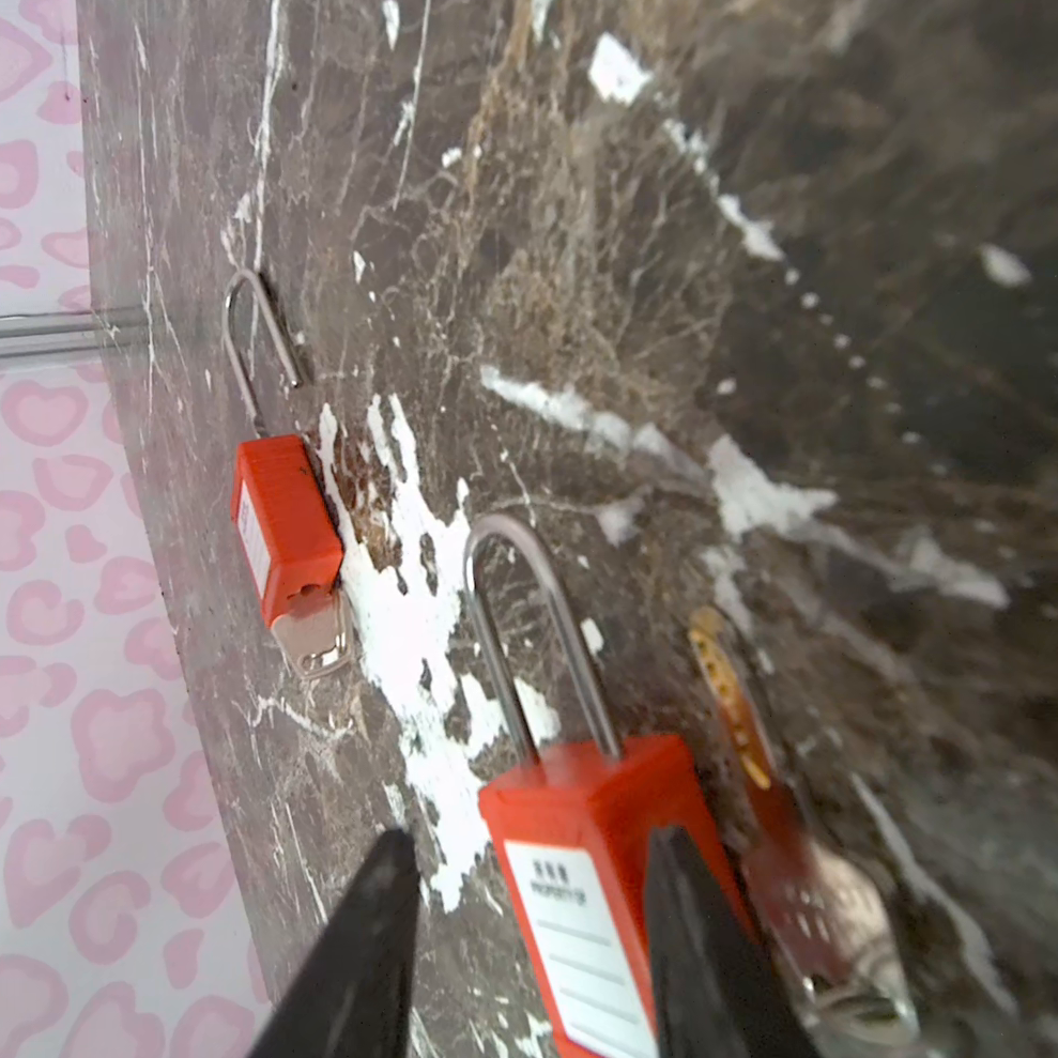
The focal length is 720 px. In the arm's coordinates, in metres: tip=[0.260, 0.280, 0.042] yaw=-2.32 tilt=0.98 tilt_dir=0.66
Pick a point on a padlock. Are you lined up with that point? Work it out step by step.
Padlock: at (578, 807)
Going straight down, the gripper lands at: (593, 825)
Gap right in the picture ≈ -0.002 m
Gap up in the picture ≈ 0.001 m
Picture right, in the arm's axes = (cos(yaw), sin(yaw)) = (cos(-2.32), sin(-2.32)) = (-0.681, -0.732)
Picture up, in the arm's axes = (-sin(yaw), cos(yaw)) = (0.732, -0.681)
Move = gap right × picture right + gap up × picture up = -0.002 × (-0.681, -0.732) + 0.001 × (0.732, -0.681) = (0.002, 0.001) m
Target = tip + move = (0.260, 0.280) + (0.002, 0.001) = (0.262, 0.281) m
Length of the move = √(0.002² + 0.001²) = 0.002 m
Lined up (within 0.02 m)? 0.002 < 0.02, so yes
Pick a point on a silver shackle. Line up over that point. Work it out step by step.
Silver shackle: at (492, 525)
Going straight down, the gripper lands at: (593, 825)
Gap right in the picture ≈ -0.034 m
Gap up in the picture ≈ 0.029 m
Picture right, in the arm's axes = (cos(yaw), sin(yaw)) = (cos(-2.32), sin(-2.32)) = (-0.681, -0.732)
Picture up, in the arm's axes = (-sin(yaw), cos(yaw)) = (0.732, -0.681)
Move = gap right × picture right + gap up × picture up = -0.034 × (-0.681, -0.732) + 0.029 × (0.732, -0.681) = (0.044, 0.005) m
Target = tip + move = (0.260, 0.280) + (0.044, 0.005) = (0.304, 0.285) m
Length of the move = √(0.044² + 0.005²) = 0.044 m
Lined up already (within 0.02 m)? 0.044 ≥ 0.02, so no
